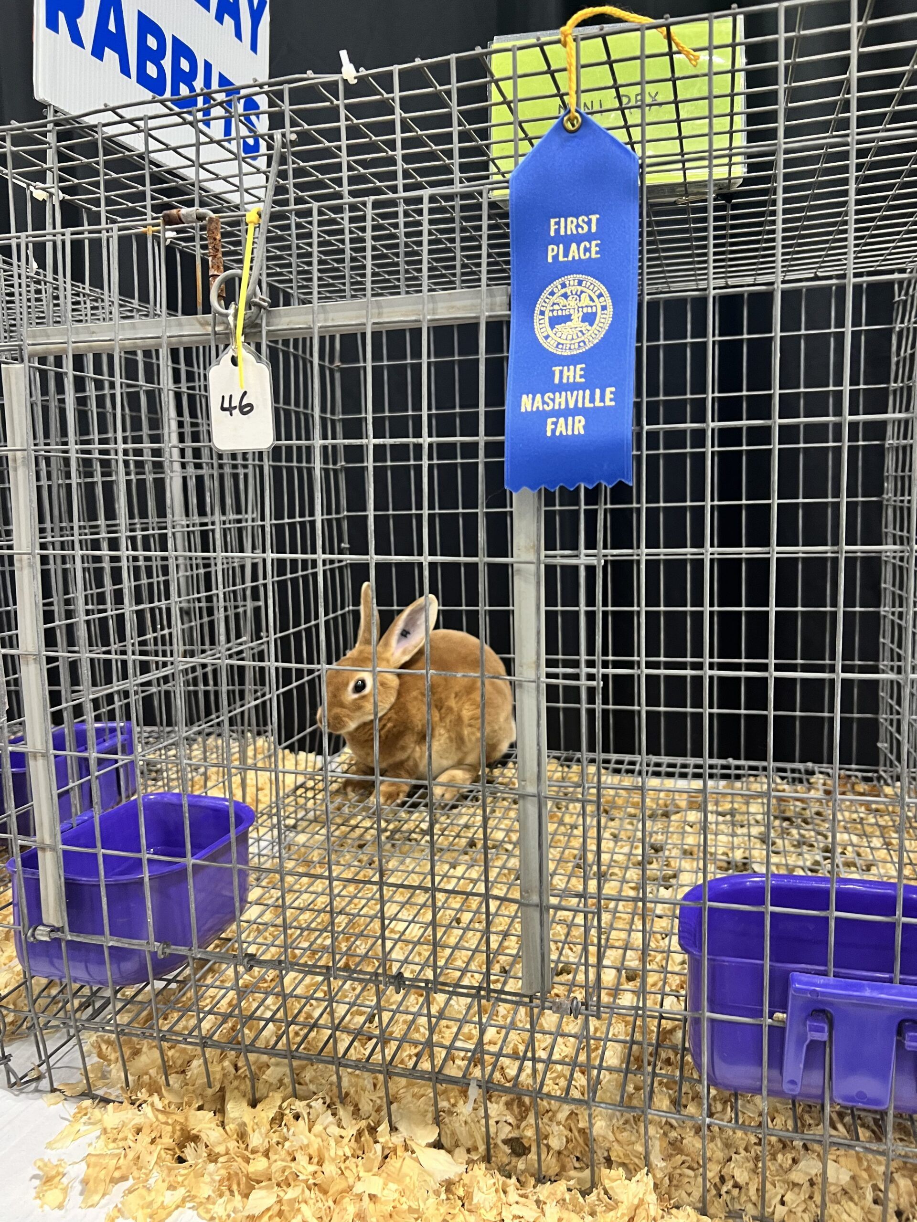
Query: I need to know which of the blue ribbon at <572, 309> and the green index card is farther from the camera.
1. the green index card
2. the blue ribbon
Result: 1
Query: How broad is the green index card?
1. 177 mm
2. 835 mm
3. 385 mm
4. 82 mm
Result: 4
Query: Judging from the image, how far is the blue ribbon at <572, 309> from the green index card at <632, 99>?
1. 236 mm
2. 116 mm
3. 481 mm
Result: 1
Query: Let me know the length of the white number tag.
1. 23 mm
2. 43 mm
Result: 2
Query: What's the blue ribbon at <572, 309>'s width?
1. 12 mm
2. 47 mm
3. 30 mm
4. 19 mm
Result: 2
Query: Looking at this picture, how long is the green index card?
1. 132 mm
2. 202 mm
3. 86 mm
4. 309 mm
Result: 1
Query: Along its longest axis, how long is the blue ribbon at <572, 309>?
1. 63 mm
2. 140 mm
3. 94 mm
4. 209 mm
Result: 2
